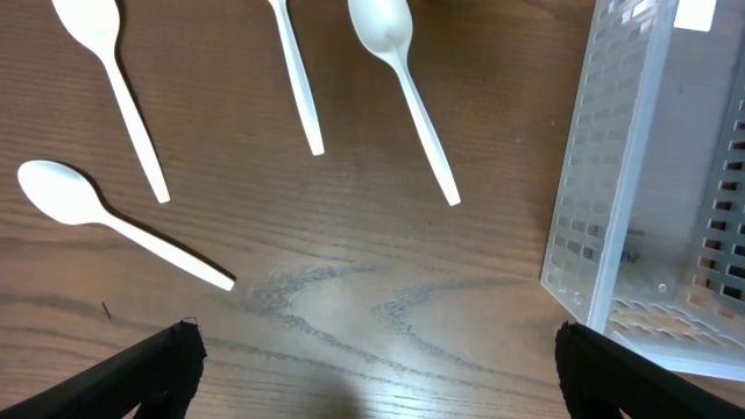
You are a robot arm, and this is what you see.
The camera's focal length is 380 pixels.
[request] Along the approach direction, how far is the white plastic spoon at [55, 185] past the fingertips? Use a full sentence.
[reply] Along the gripper's pointing direction, the white plastic spoon at [55, 185] lies ahead of the fingertips by 6.8 in.
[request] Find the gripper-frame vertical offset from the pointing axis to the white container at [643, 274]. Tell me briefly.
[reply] Move 3.5 in down.
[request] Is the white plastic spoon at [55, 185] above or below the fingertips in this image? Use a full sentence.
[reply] The white plastic spoon at [55, 185] appears above the fingertips in the image.
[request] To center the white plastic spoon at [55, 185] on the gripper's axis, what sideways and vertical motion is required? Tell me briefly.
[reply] Move the gripper 8.8 in left and 1.1 in down.
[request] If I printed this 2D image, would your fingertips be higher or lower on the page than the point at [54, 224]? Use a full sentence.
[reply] The fingertips are lower in the 2D image.
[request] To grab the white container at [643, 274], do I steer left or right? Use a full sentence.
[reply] Horizontally, the white container at [643, 274] is offset from the gripper to the right.
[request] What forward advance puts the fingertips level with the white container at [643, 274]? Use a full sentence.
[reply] The forward offset of the white container at [643, 274] from the gripper's fingertips along the approach axis is 6.1 in.
